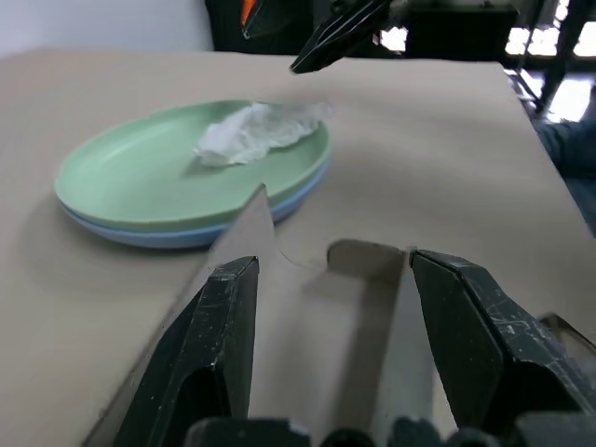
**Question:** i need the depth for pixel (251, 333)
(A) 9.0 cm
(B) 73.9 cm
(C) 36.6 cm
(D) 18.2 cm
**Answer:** (A)

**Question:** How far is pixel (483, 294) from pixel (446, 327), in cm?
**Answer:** 1.3 cm

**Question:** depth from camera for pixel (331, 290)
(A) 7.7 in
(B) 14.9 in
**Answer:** (A)

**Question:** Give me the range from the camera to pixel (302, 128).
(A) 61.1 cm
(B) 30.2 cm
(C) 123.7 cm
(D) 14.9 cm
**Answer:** (B)

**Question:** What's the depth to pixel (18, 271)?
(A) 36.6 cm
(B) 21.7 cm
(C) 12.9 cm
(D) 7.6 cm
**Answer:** (B)

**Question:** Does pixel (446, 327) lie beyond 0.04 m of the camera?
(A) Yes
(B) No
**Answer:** (A)

